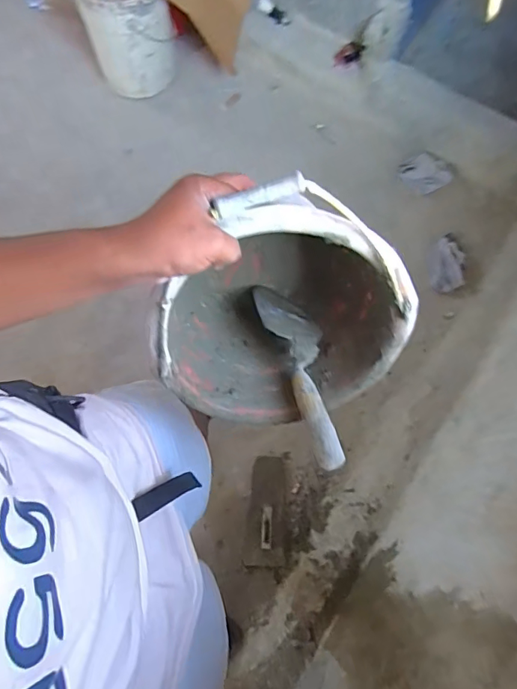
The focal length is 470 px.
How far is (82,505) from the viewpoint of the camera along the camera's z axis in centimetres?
37.1

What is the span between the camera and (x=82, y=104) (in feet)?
5.669

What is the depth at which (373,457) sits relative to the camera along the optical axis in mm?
1348

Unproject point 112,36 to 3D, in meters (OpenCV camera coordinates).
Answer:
(-0.457, -0.966, 1.463)

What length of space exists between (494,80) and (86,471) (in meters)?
1.981

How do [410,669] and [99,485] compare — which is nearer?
[99,485]

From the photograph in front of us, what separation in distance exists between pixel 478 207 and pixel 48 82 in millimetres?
1625

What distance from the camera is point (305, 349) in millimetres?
586

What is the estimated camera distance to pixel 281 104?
170.3 cm

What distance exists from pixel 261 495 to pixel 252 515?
0.196 ft

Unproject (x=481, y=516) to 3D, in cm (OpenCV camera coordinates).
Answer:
(38.5, 29.6, 80.4)

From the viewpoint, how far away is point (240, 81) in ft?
5.524

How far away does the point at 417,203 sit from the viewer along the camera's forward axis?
1.687m

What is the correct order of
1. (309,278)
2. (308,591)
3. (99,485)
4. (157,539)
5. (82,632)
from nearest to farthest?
1. (82,632)
2. (99,485)
3. (157,539)
4. (309,278)
5. (308,591)

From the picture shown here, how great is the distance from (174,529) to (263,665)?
897 mm

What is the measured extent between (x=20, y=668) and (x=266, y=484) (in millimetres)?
1141

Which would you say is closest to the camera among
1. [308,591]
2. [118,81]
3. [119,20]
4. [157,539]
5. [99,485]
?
[99,485]

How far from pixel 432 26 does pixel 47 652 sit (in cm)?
202.5

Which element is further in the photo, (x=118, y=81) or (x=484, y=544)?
(x=118, y=81)

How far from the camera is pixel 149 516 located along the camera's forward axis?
1.671 ft

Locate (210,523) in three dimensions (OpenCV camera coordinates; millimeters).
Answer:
(-134, 501, 1306)

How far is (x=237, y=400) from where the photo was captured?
1.946 ft

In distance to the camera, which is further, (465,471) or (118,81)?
(118,81)
